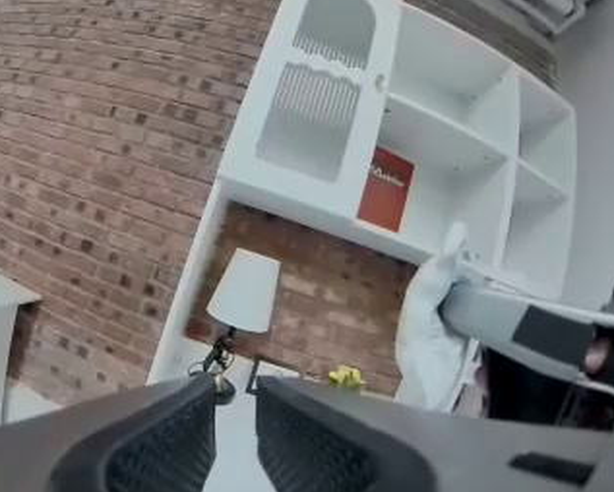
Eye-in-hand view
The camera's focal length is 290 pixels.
Query: Determine whether pixel [152, 30] or the white wad located at [427, 341] is closer to the camera.
[a] the white wad located at [427, 341] [b] pixel [152, 30]
Result: a
Query: Determine whether pixel [144, 343] or pixel [274, 43] is closer to the camera.
[a] pixel [274, 43] [b] pixel [144, 343]
Result: a
Query: Determine whether pixel [345, 293] or pixel [456, 148] is closer to the camera.
[a] pixel [456, 148] [b] pixel [345, 293]
Result: a
Query: Depth to pixel [78, 398], please.
[a] 48.7 cm [b] 122.7 cm [c] 77.3 cm [d] 30.7 cm
Result: c
Query: camera to pixel [107, 326] distance pls
[a] 80.1 cm [b] 17.5 cm [c] 37.4 cm
Result: a
Query: Based on this photo, what's the distance between the white wad located at [427, 341] and pixel [274, 43]?
[a] 300.6 cm [b] 628.2 cm [c] 143.9 cm [d] 68.8 cm
Result: d
